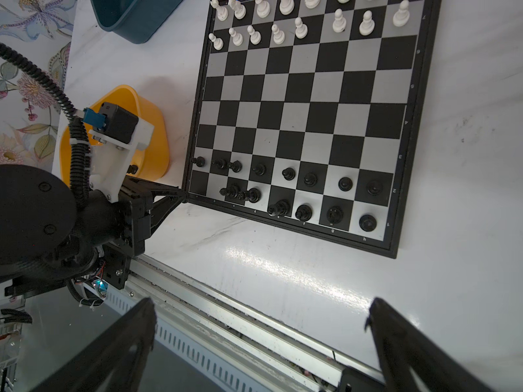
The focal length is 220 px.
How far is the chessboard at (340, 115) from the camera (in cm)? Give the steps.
Physical size ≈ 31.5 cm
Edges: (197, 91), (418, 129)
Size in pixels = √((418 − 197)² + (129 − 91)²) = 224 px
Distance from the camera = focal length × physical size / size in pixels = 220 × 31.5 / 224 = 30.9 cm
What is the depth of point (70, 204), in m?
0.159
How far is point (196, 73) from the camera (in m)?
0.396
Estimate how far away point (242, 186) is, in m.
0.322
